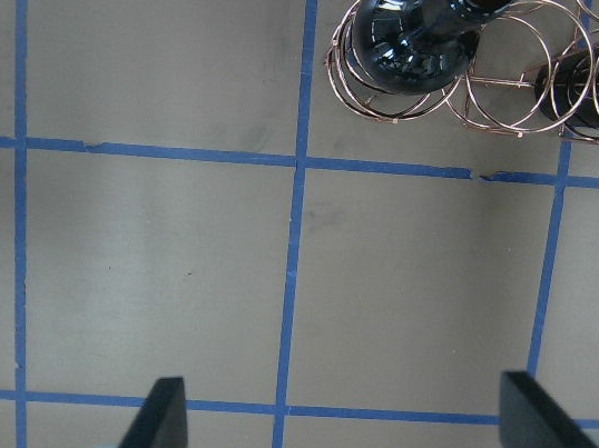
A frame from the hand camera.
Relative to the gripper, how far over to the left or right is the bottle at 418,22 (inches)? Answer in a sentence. Laterally, the bottle at 418,22 lies away from the gripper tips by 1.8 in right.
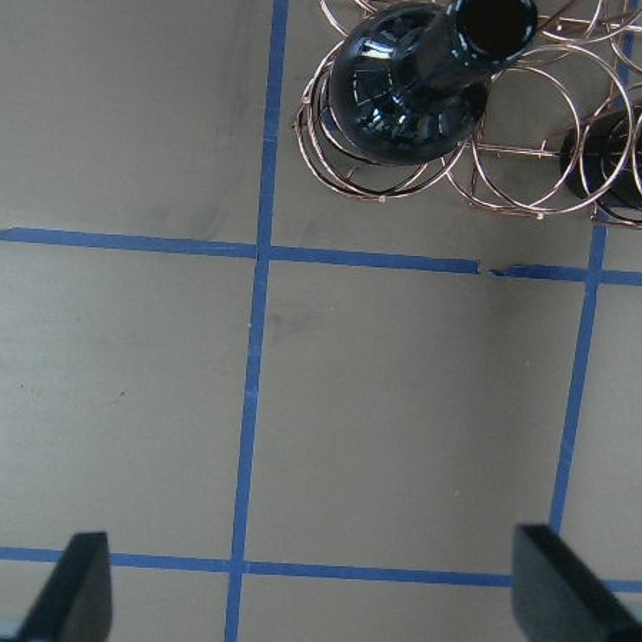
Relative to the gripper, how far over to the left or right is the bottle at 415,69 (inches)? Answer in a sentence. Laterally, the bottle at 415,69 lies away from the gripper tips by 1.9 in right.
